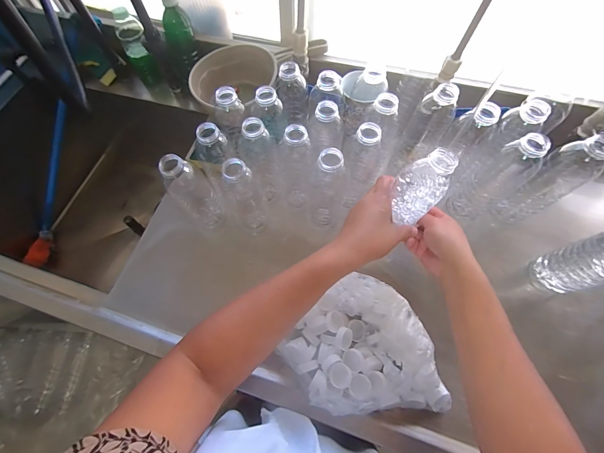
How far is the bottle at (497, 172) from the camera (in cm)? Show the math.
Endpoints: (446, 211), (549, 139)
Physical size: about 20.2 cm
Size in pixels = sqrt((549 - 446)^2 + (211 - 139)^2) = 126 px
Focal length: about 310 px
Depth = focal length * physical size / size in pixels = 310 * 20.2 / 126 = 49.7 cm
